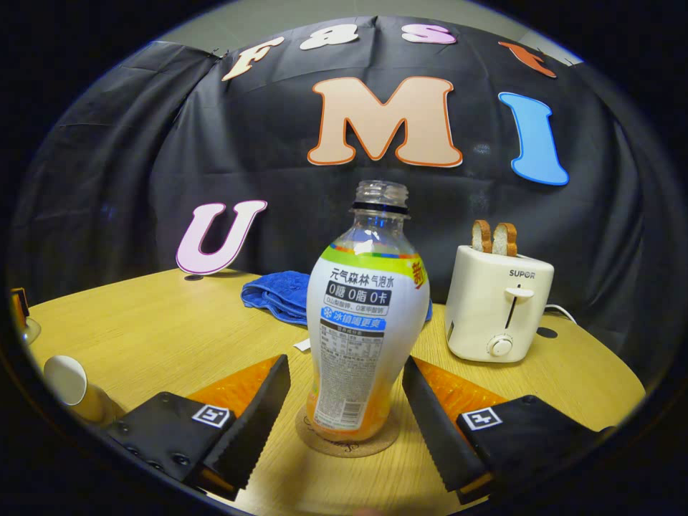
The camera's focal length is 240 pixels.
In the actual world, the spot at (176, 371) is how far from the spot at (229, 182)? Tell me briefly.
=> Somewhere around 65.8 cm.
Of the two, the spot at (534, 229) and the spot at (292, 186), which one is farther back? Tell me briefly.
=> It would be the spot at (292, 186).
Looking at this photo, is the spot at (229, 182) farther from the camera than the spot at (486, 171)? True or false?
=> True.
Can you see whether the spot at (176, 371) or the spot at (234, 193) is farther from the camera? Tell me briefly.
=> That's the spot at (234, 193).
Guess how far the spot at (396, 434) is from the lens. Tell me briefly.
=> 14.7 cm from the camera.
